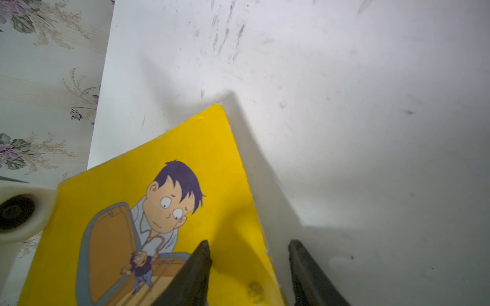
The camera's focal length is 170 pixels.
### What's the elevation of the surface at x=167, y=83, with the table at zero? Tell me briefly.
Its height is 0.0 inches.

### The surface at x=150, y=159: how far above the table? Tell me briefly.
Its height is 1.2 inches.

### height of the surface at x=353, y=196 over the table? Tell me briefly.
Its height is 0.0 inches.

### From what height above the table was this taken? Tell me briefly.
It's 3.7 inches up.

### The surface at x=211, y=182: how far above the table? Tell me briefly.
It's 0.7 inches up.

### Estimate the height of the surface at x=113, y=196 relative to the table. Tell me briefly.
Its height is 1.8 inches.

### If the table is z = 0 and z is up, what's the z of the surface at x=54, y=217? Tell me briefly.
It's 2.6 inches up.

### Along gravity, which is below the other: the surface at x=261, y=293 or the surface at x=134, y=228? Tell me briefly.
The surface at x=261, y=293 is lower.

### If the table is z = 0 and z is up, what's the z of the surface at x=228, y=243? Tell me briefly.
It's 0.9 inches up.

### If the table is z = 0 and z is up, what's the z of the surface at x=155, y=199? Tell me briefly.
It's 1.3 inches up.

